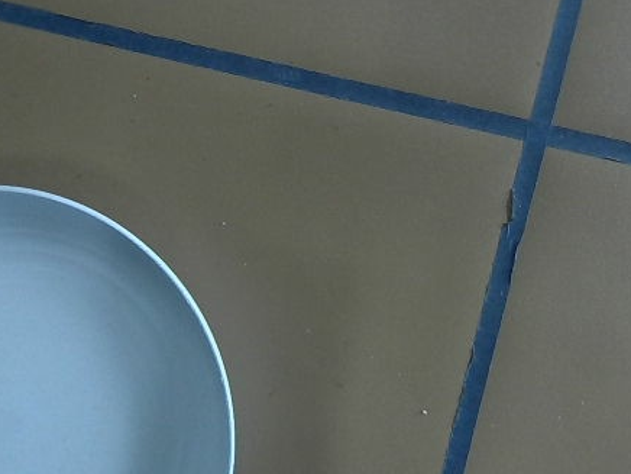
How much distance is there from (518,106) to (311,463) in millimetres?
197

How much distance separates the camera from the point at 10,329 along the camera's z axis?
33.3cm

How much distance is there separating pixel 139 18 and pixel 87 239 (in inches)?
4.33

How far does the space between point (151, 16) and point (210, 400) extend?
0.186m

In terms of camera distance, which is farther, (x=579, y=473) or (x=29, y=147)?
(x=29, y=147)

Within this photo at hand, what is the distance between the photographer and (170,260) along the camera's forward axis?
0.331m

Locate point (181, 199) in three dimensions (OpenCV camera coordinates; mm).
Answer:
(-65, -18, 328)

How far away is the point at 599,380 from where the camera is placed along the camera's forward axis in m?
0.310

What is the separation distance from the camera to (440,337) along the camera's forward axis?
1.040 feet

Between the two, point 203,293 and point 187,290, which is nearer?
point 187,290

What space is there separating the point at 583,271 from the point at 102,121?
242mm

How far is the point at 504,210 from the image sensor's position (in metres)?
0.311

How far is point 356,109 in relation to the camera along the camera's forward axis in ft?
1.039

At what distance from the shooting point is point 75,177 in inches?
13.14

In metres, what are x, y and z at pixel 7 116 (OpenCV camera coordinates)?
(-0.152, -0.060, 0.335)

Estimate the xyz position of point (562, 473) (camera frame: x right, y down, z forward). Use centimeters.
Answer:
(11.6, 11.1, 31.4)

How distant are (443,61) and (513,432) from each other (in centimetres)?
17.8

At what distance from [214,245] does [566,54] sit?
0.189 m

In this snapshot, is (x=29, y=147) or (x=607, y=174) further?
(x=29, y=147)

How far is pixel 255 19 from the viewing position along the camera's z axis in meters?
0.320

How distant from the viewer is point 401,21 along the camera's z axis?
313 millimetres
